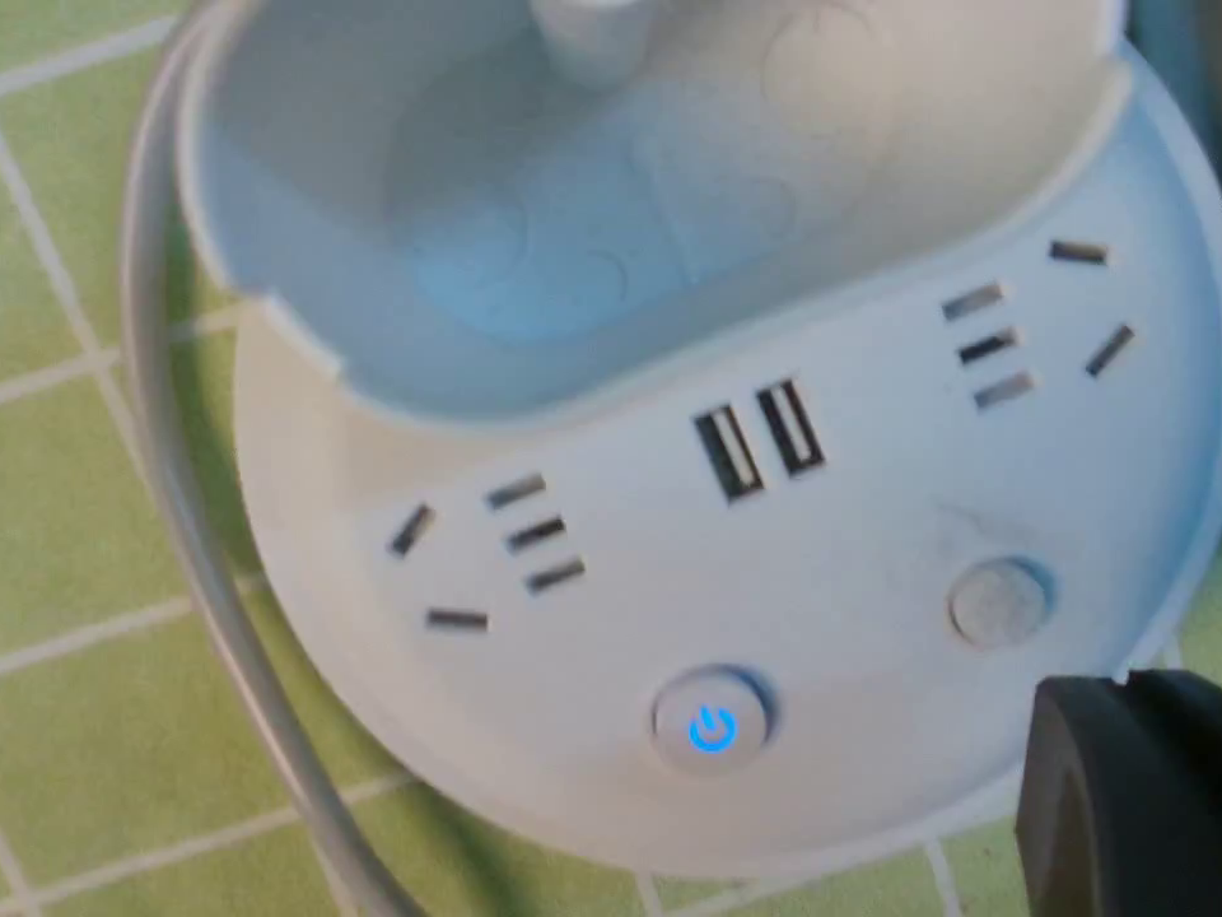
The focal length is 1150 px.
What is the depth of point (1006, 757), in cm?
16.2
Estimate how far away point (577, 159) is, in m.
0.138
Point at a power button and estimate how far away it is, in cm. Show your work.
Position in the image: (709, 704)
Edge pixels: (653, 722), (769, 722)
Apparent span = 769 − 653 = 116 px
Physical span ≈ 1.5 cm
Depth = focal length × physical span ÷ apparent span = 1150 × 1.5 ÷ 116 = 14.9 cm
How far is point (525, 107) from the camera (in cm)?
13.6
